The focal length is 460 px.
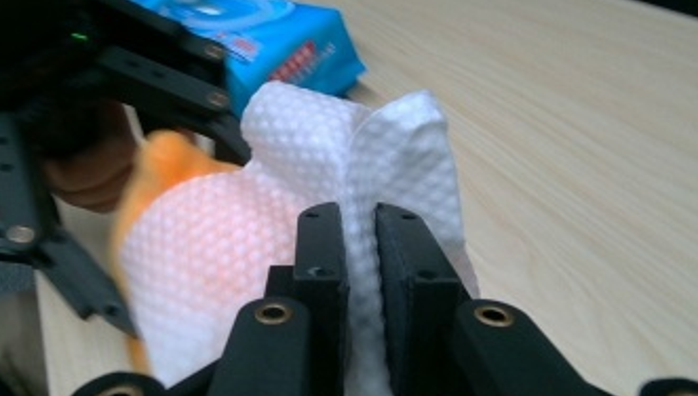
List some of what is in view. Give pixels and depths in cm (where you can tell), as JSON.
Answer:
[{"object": "orange toy", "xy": [163, 161]}, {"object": "wipe", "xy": [359, 165], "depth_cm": 10.3}]

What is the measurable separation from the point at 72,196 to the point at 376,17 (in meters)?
0.394

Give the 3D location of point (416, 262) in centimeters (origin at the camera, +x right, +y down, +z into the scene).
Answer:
(1.1, 1.1, 7.7)

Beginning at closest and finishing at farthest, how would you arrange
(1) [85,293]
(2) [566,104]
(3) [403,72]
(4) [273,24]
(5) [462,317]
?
(5) [462,317] < (1) [85,293] < (4) [273,24] < (2) [566,104] < (3) [403,72]

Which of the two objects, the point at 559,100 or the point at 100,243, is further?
the point at 559,100

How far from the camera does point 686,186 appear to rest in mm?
298

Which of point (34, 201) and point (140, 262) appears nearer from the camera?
point (140, 262)

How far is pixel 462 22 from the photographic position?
48.9 centimetres

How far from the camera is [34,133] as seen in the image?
0.509 feet

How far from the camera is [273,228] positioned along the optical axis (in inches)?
4.29

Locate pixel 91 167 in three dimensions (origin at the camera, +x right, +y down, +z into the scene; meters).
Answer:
(-0.118, -0.014, 0.200)

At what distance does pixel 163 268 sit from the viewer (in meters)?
0.107

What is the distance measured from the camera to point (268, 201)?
0.382 ft

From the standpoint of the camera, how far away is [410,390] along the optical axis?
0.249 feet

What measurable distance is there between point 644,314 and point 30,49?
0.288 metres

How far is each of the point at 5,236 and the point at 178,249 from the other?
61 mm

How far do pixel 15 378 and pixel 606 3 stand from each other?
0.632 meters

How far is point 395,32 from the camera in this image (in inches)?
18.84
